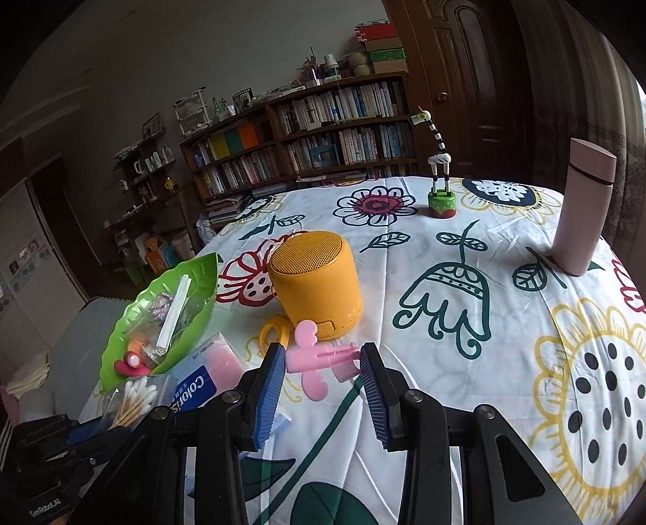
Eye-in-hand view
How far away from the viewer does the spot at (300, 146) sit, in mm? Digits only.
1362
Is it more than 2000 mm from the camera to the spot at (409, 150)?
No
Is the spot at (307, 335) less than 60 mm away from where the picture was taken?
No
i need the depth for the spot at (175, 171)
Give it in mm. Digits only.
1814
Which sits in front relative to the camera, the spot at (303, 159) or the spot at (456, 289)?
spot at (456, 289)
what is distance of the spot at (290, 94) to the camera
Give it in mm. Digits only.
1102
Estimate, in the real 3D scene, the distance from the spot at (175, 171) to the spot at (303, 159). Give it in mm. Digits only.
1325
